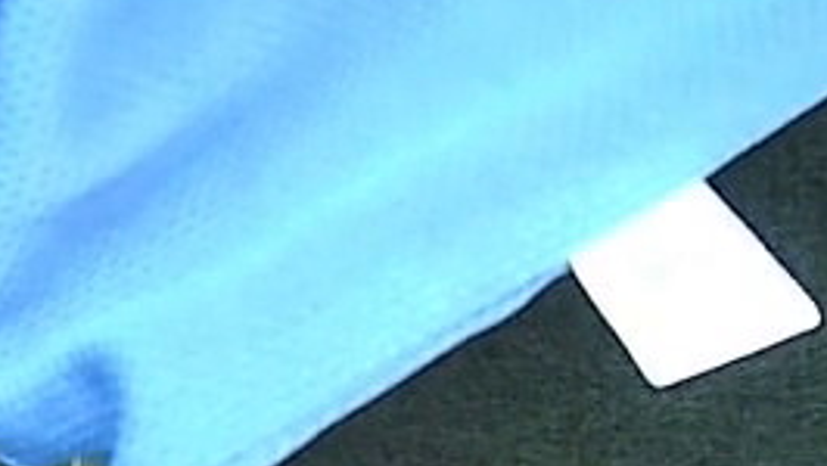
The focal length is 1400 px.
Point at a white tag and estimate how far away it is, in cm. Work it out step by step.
Position in the image: (697, 284)
Edges: (618, 338), (767, 248)
Size in the image = √((767 - 618)² + (338 - 248)²) = 174 px
Real size ≈ 2.3 cm
Depth = focal length × real size / size in the image = 1400 × 2.3 / 174 = 18.5 cm
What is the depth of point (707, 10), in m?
0.147
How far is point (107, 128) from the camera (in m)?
0.142
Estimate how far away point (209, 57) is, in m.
0.142
